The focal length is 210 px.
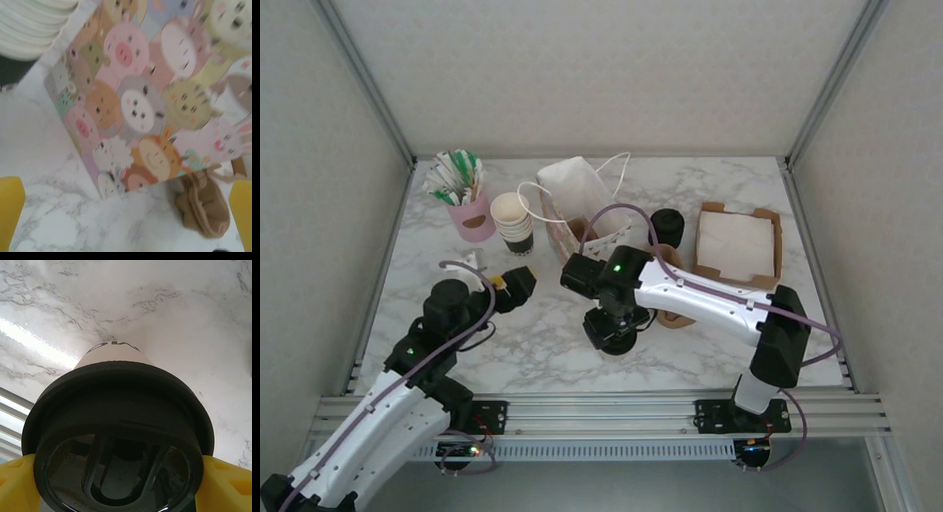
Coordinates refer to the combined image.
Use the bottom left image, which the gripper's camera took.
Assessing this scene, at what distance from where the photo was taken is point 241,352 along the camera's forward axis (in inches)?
8.41

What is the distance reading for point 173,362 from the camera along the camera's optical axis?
216mm

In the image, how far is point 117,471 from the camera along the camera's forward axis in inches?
3.03

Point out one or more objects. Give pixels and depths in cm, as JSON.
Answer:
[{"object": "small round black-lidded coffee cup", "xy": [117, 391], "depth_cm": 7.6}]

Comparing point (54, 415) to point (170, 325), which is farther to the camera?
point (170, 325)

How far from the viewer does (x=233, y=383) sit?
227 millimetres

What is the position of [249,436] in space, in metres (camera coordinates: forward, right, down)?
(0.256, 0.150, 0.061)

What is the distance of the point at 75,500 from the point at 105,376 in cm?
5.3

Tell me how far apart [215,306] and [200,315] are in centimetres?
1.5

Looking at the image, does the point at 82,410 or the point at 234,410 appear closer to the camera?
the point at 82,410

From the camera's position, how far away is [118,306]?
0.192 meters

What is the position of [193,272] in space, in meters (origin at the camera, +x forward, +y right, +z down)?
(0.183, 0.059, -0.099)

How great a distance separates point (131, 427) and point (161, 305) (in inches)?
6.23

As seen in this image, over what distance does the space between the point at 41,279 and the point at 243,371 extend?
218mm

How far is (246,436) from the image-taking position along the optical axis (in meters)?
0.256

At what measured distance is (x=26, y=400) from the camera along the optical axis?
0.752ft

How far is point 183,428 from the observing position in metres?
0.074

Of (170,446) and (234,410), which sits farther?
(234,410)
